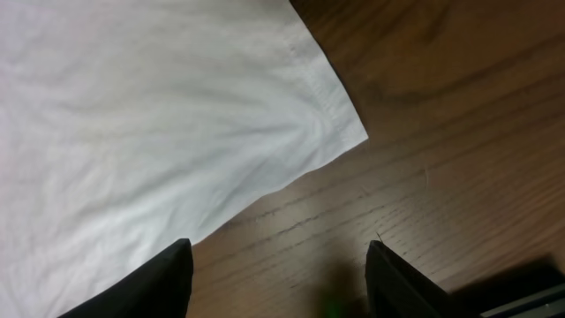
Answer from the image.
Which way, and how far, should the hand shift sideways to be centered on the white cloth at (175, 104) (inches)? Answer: 3.3 inches left.
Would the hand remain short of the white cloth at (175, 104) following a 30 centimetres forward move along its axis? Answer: No.
